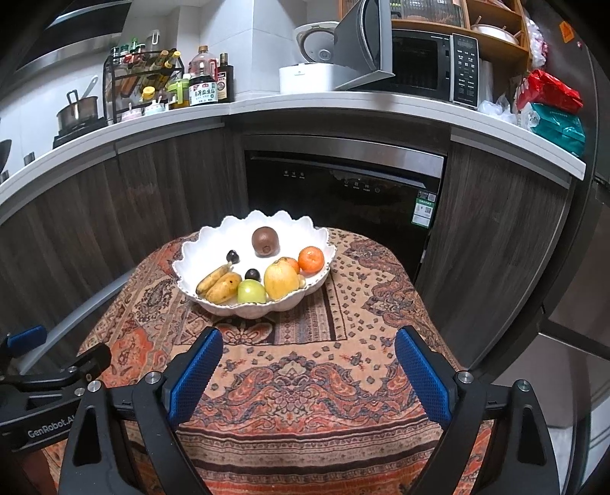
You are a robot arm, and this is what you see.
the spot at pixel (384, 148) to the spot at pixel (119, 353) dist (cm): 65.4
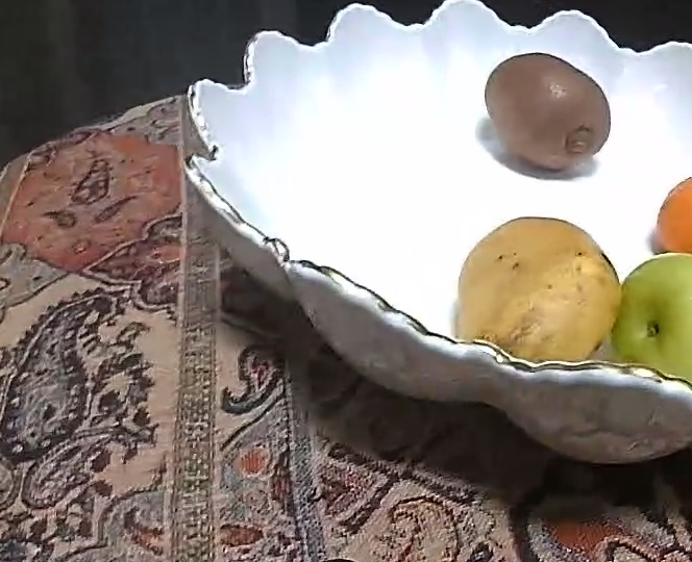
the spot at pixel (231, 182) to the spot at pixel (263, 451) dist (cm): 8.1
